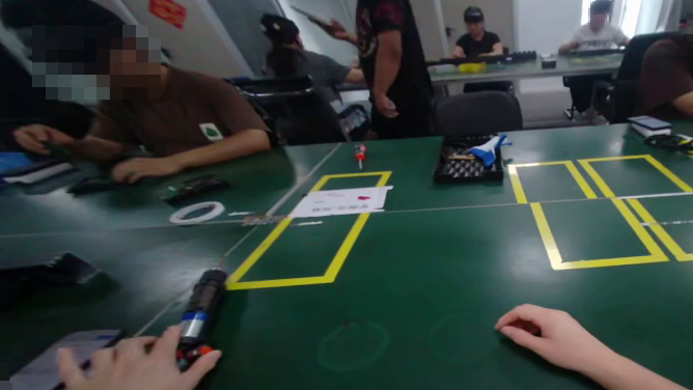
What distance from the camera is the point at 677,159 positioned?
2.325 ft

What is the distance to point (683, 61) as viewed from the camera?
100.5cm

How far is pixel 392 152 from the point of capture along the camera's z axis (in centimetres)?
125.7

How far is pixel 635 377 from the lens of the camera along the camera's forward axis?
0.596ft

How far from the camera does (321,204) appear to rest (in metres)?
0.926

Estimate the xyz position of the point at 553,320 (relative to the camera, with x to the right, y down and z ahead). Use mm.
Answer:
(200, 167, 273)

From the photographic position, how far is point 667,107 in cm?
104.2

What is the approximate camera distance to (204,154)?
1461 mm

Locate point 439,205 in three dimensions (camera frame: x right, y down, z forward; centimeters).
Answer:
(19.8, 2.3, 76.5)

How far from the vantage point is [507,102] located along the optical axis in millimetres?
1672

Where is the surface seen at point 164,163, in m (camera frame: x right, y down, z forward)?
(-0.522, -0.100, 1.469)

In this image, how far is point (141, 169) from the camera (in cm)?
142.9
